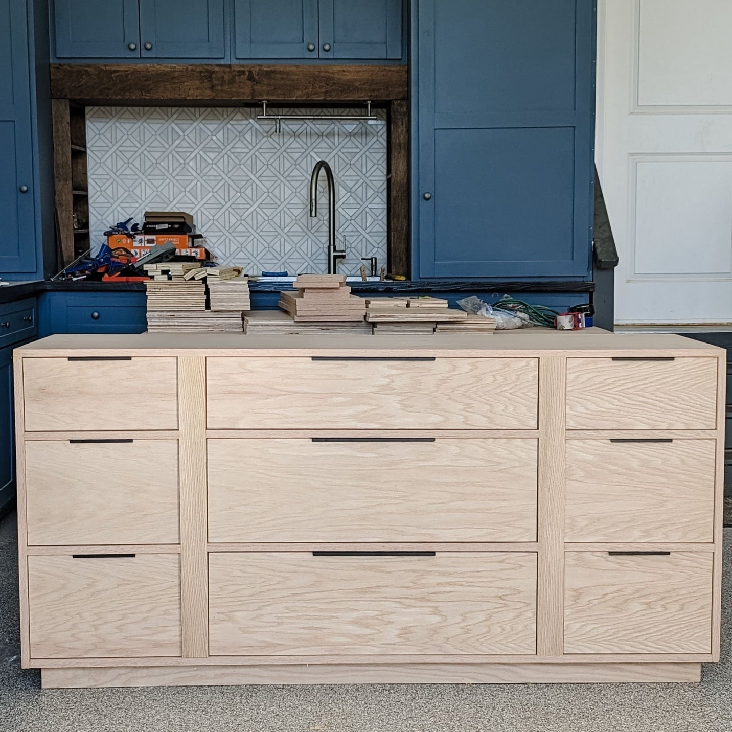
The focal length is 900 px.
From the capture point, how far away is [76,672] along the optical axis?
84.7 inches

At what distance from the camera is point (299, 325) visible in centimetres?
260

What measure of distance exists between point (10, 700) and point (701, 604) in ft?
5.34

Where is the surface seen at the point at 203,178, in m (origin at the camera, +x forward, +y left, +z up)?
(4.45, 0.80, 0.93)

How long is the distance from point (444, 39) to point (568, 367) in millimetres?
2282

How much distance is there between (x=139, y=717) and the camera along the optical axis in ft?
6.58

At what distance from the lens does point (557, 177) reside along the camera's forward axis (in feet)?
12.9

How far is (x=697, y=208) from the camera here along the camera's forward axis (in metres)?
4.76

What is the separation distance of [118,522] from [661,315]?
3577 millimetres

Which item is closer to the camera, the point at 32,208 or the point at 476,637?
the point at 476,637

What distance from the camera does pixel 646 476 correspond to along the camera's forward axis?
210cm

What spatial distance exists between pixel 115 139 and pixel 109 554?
285cm

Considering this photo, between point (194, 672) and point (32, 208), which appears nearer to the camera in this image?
point (194, 672)

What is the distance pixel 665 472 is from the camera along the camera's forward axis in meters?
2.10

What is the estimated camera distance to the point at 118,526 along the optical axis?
208 cm

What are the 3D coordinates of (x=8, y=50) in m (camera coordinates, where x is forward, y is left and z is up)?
(3.86, 1.53, 1.35)

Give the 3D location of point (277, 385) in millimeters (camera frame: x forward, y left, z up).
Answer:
(2071, 204, -44)

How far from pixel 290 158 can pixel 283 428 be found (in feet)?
8.69

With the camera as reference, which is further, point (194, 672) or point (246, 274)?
point (246, 274)

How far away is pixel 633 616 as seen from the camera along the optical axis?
2.12 metres

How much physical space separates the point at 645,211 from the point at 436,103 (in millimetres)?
1495
